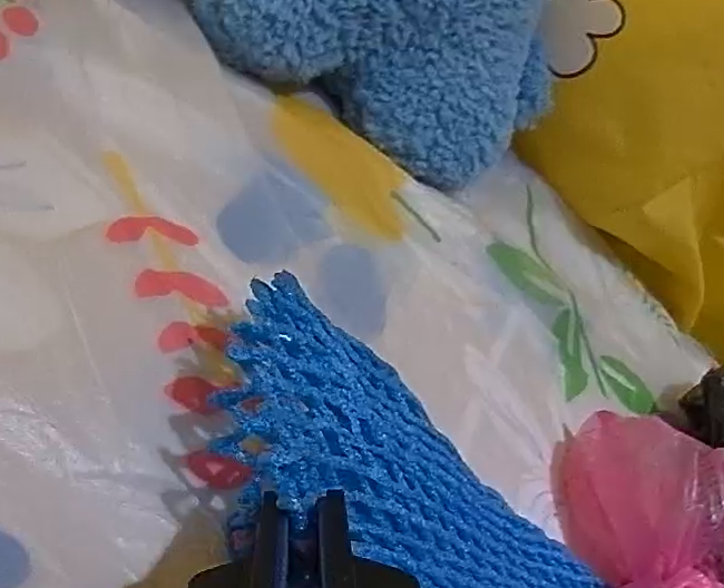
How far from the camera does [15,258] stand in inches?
5.31

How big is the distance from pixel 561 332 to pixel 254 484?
0.693 feet

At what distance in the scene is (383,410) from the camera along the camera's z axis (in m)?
0.151

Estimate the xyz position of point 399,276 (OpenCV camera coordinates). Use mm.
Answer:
(13, -6, 239)

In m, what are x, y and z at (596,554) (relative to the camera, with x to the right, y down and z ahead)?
(0.077, 0.082, 0.199)

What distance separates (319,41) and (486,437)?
0.156 m

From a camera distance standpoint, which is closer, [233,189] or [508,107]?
[233,189]

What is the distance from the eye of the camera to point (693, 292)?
433 mm

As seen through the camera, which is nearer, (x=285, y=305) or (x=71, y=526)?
(x=71, y=526)

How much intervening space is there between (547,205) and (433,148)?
118 millimetres

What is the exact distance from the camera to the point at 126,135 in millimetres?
182

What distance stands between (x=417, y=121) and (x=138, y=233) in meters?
0.145

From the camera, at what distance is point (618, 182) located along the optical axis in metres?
0.350

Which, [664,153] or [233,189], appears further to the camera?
[664,153]

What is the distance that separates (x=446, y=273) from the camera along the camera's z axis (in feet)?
0.861

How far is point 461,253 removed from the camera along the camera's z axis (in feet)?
0.912

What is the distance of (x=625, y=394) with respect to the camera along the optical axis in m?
0.326
